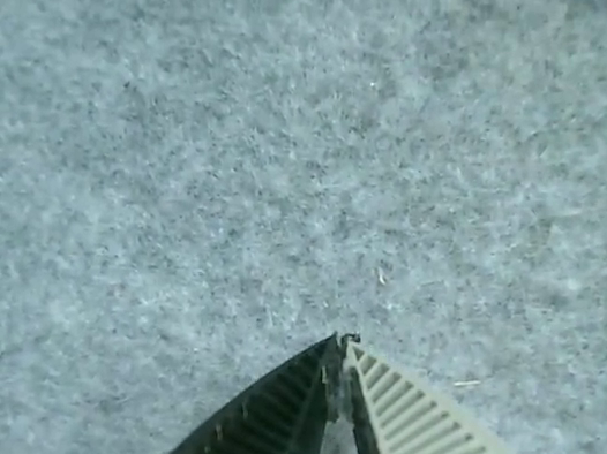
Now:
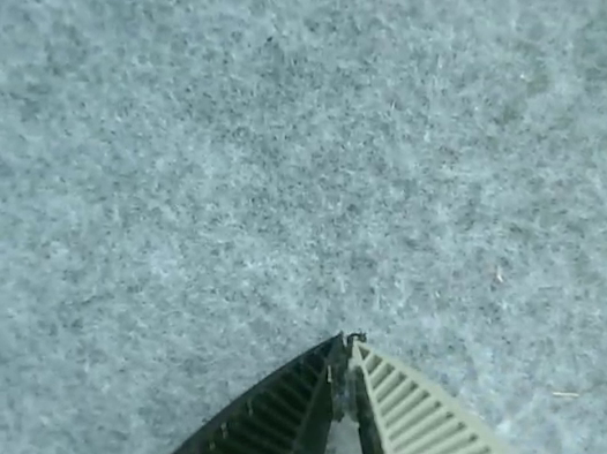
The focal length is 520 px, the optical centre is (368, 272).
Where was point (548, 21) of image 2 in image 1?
[387, 28]
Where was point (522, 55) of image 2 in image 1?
[368, 65]
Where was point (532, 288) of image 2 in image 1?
[415, 286]
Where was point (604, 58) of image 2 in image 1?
[445, 56]
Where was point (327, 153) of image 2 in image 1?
[201, 184]
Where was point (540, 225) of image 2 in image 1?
[411, 224]
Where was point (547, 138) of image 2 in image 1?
[406, 140]
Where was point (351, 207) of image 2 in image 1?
[232, 233]
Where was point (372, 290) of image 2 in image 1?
[265, 310]
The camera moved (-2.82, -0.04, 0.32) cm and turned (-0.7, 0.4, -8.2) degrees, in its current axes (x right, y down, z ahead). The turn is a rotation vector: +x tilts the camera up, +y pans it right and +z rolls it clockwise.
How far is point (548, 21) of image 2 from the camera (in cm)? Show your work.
Same point in image 1: (387, 28)
Lens distortion: small
Without the rotation = (387, 28) rotated by (0.7, -0.4, 8.2) degrees = (419, 25)
Shift in x = 419 - 548 = -129 px
Pixels from centre = 419 - 368 = 51 px
Depth = (focal length * move right - pixels from centre * move ahead) / shift = (520 * (-2.82) - 51 * 0.32) / (-129) = (-1466.4 - 16.32) / (-129) = -1482.72 / (-129) = 11.5 cm
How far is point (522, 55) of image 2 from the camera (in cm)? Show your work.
Same point in image 1: (368, 65)
Lens distortion: small
Without the rotation = (368, 65) rotated by (0.7, -0.4, 8.2) degrees = (394, 60)
Shift in x = 394 - 522 = -128 px
Pixels from centre = 394 - 368 = 26 px
Depth = (focal length * move right - pixels from centre * move ahead) / shift = (520 * (-2.82) - 26 * 0.32) / (-128) = (-1466.4 - 8.32) / (-128) = -1474.72 / (-128) = 11.5 cm
